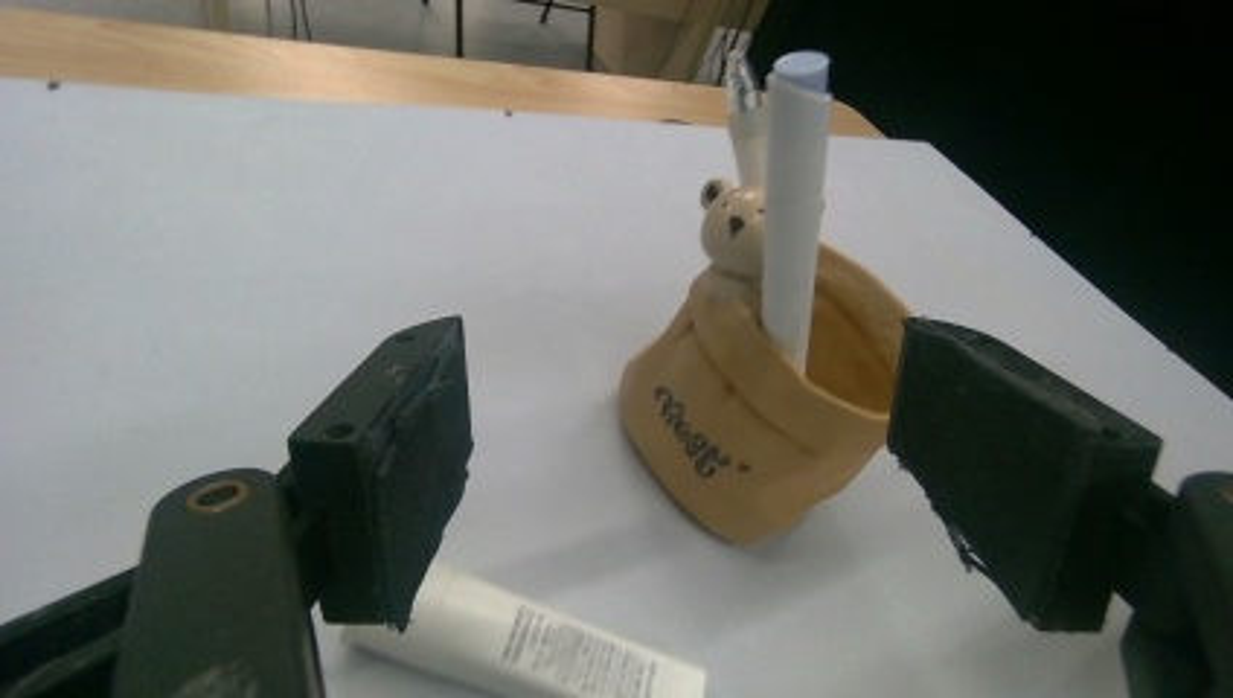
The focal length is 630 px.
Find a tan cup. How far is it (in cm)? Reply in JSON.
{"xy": [754, 437], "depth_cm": 18.0}
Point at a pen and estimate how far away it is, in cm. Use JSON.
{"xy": [798, 97], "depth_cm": 12.2}
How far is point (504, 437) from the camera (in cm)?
21.5
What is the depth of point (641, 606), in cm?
19.0
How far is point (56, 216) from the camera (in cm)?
21.7
